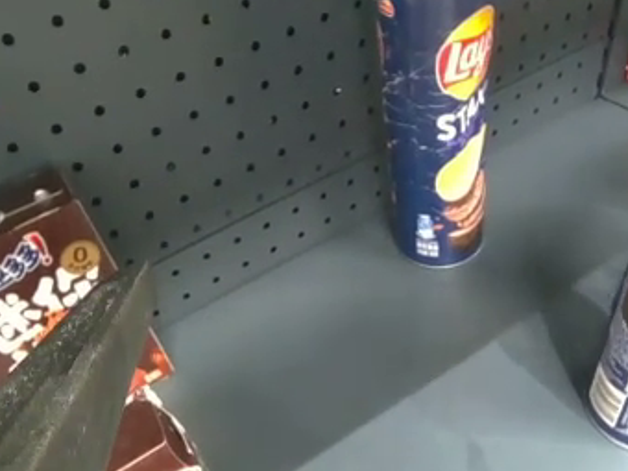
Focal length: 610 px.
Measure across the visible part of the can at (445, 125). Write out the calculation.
True size ~ 6.0 cm
Edges: (386, 125), (484, 125)
Size in pixels = 484 - 386 = 98 px
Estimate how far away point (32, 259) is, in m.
0.312
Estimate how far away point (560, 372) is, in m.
0.382
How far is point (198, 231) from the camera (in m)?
0.417
